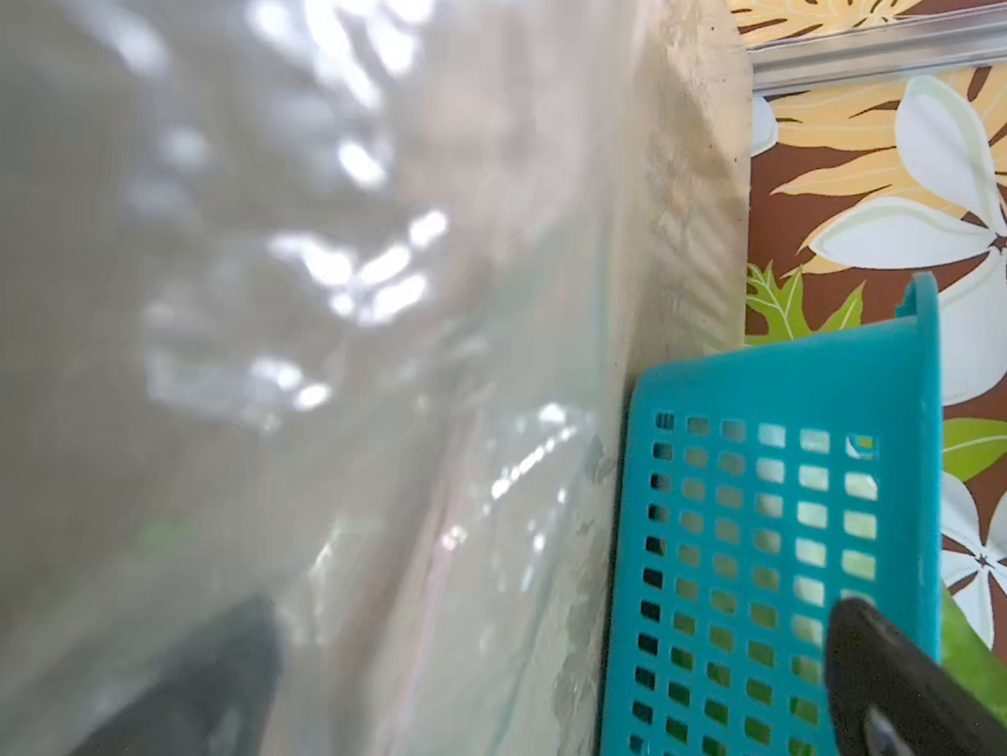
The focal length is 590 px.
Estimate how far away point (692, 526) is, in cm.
21.2
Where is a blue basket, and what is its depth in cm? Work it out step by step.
Location: (748, 509)
Edges: (615, 551), (939, 551)
Apparent size = 939 - 615 = 324 px
True size ≈ 11.0 cm
Distance from the camera = focal length · true size / apparent size = 590 · 11.0 / 324 = 20.0 cm
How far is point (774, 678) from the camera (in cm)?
18.2
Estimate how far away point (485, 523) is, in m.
0.16
